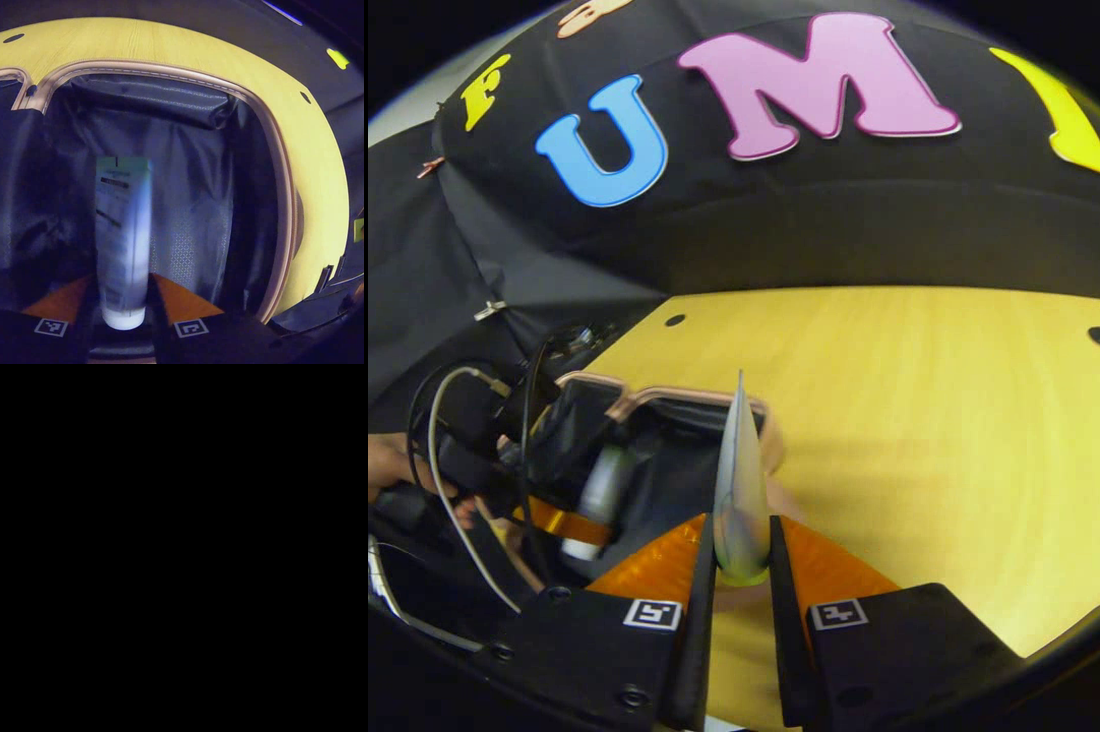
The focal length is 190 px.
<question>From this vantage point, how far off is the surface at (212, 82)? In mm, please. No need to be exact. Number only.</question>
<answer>179</answer>
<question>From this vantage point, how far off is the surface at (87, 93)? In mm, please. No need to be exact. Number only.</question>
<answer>161</answer>
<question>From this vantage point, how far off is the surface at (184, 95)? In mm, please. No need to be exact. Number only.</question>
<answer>198</answer>
